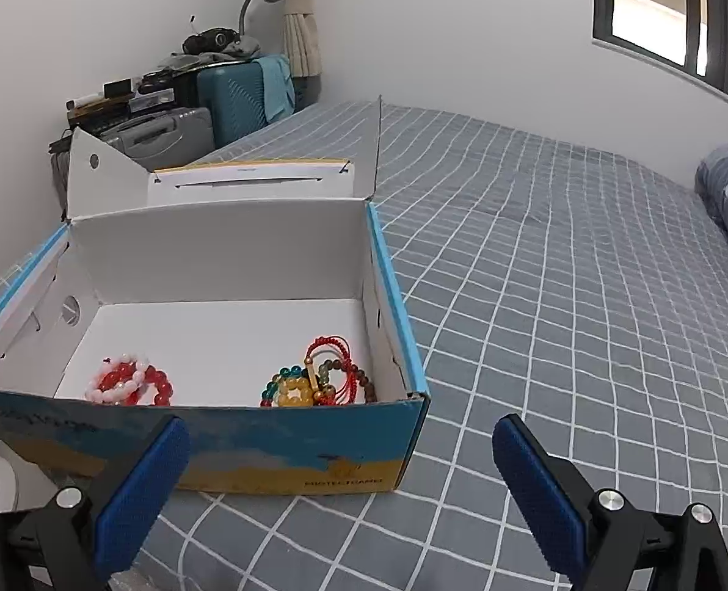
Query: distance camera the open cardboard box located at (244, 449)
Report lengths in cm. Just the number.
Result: 19.0
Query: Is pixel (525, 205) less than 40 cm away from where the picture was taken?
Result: no
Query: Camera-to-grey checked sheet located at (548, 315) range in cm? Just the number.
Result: 42.0
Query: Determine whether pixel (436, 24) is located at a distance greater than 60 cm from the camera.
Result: yes
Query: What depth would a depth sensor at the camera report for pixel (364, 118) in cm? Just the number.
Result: 112.3
